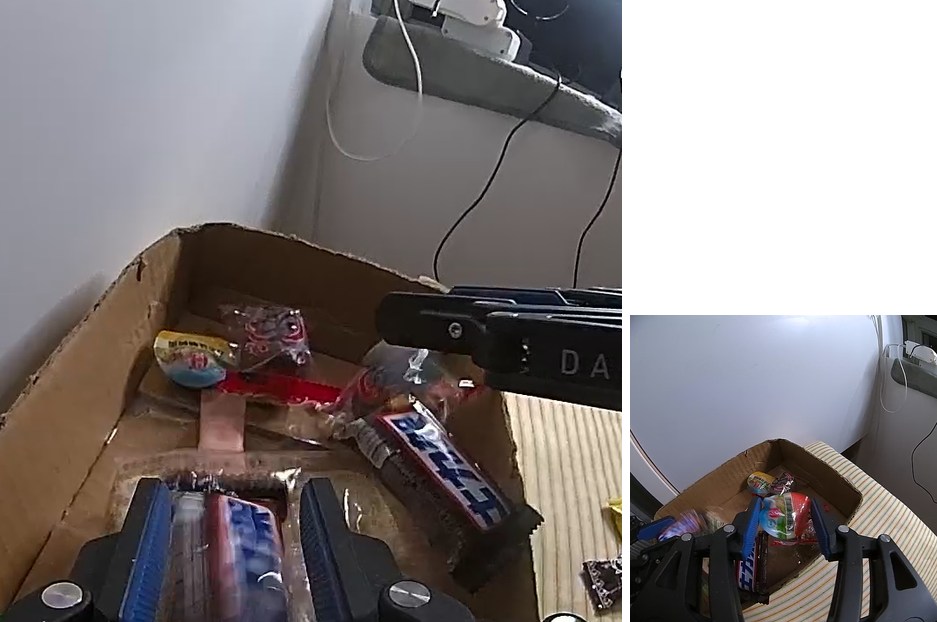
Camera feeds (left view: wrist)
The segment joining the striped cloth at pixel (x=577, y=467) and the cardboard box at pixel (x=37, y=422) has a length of 11.6 in.
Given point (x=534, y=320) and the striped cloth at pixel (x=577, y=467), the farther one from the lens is the striped cloth at pixel (x=577, y=467).
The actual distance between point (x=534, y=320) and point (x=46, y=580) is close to 6.9 in.
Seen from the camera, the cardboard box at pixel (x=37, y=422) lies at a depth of 6.2 in.
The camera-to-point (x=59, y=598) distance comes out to 2.7 in.
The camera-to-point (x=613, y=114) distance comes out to 21.4 in.
